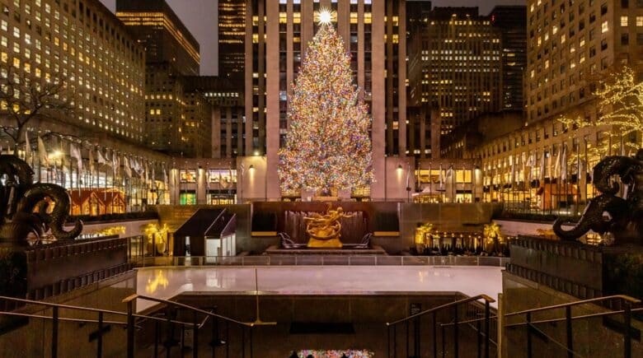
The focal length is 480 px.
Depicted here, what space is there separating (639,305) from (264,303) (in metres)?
10.3

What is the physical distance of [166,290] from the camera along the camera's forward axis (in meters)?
17.1

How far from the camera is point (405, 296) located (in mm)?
15227

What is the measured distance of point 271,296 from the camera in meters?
15.2

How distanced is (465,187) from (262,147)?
29.7 metres

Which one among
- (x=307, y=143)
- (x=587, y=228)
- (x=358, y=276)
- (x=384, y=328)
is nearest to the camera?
(x=587, y=228)

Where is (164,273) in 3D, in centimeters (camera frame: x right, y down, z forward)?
(-684, 413, 2112)

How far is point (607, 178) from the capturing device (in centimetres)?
961

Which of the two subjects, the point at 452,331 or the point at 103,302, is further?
the point at 452,331

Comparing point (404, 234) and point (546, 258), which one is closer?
point (546, 258)

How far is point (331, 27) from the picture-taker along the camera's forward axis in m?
47.1

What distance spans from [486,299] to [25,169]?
9.33m

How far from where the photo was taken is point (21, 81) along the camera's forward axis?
48625 millimetres

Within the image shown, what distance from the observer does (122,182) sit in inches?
2741

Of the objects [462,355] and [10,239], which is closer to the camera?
[10,239]

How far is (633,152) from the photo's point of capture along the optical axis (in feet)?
171

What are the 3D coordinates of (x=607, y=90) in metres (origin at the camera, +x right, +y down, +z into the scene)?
(22.42, -6.99, 38.06)

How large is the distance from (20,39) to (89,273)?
82.4 metres

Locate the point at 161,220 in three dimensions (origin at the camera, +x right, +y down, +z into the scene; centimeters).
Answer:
(-1200, 308, 3628)

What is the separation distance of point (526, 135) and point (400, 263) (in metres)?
60.2

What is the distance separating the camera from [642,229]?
888 cm

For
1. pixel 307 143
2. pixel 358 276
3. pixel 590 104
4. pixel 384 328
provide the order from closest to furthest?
pixel 384 328
pixel 358 276
pixel 307 143
pixel 590 104

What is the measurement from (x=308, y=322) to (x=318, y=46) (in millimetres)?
31163
